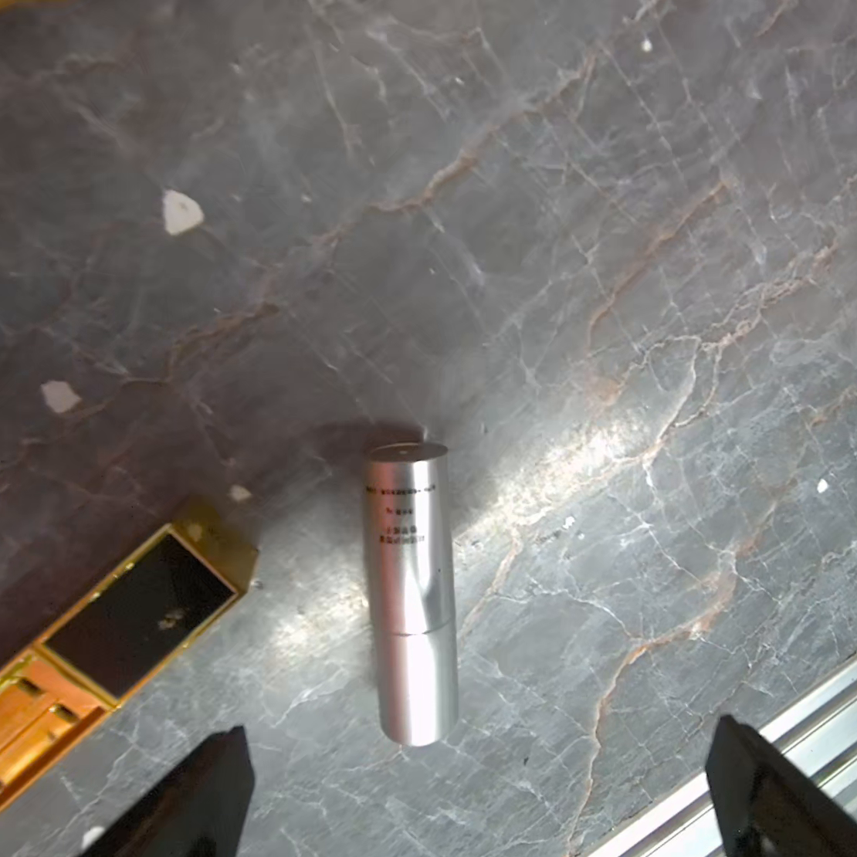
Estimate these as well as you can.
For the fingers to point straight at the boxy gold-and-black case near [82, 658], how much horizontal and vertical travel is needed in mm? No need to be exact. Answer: 87 mm to the left, 0 mm up
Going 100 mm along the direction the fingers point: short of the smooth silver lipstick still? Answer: no
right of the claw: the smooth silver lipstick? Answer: no
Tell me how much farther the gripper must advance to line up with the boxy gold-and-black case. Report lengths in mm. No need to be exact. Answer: 21 mm
